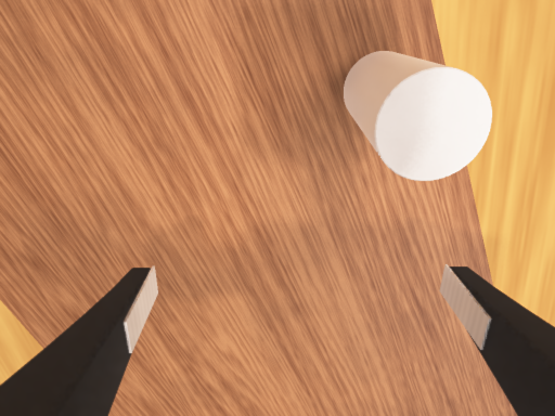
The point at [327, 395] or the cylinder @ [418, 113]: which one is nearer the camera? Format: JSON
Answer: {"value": "cylinder @ [418, 113]"}
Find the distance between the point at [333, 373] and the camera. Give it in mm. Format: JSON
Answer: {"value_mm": 224}
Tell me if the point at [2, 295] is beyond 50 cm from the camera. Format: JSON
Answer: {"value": false}
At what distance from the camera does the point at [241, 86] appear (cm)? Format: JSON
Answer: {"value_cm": 15.6}
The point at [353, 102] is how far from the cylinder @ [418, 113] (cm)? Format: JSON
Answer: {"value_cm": 3.7}
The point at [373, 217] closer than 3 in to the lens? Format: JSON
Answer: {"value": false}
